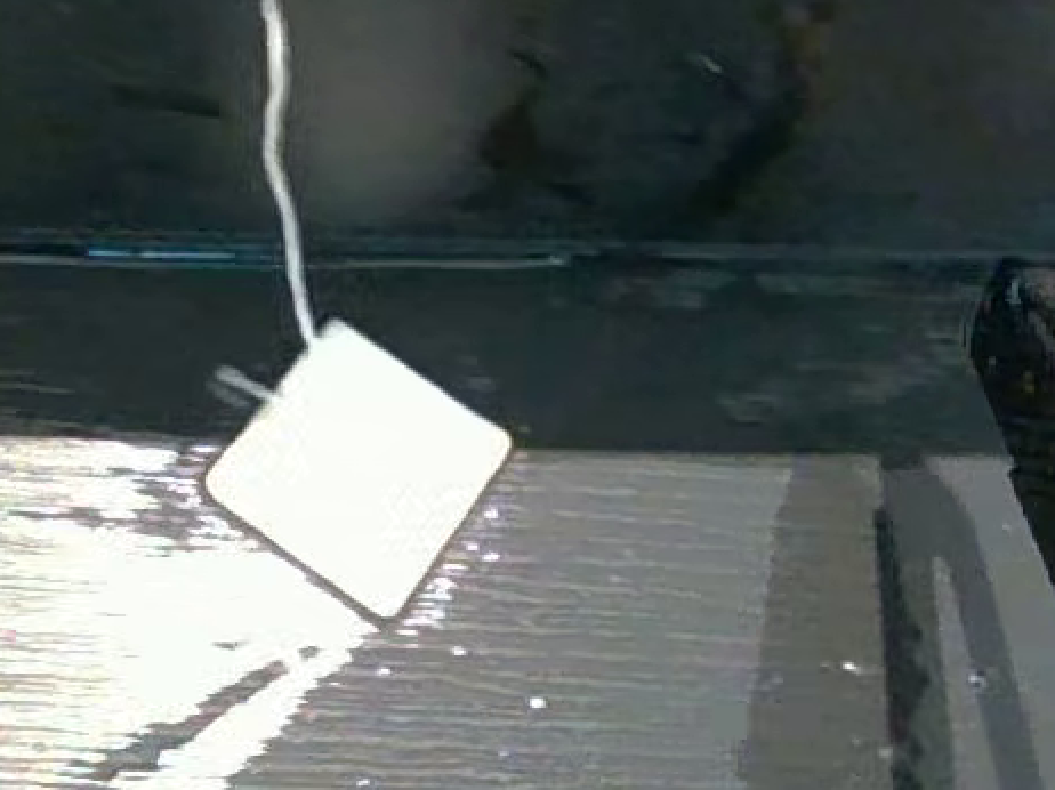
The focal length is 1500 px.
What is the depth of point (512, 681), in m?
0.133
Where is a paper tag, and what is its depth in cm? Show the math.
Position in the image: (355, 473)
Edges: (266, 403), (453, 534)
Size in the image = √((453 - 266)² + (534 - 403)²) = 228 px
Real size ≈ 2.1 cm
Distance = focal length × real size / size in the image = 1500 × 2.1 / 228 = 13.8 cm
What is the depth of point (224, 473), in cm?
13.6
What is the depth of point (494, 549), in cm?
13.6
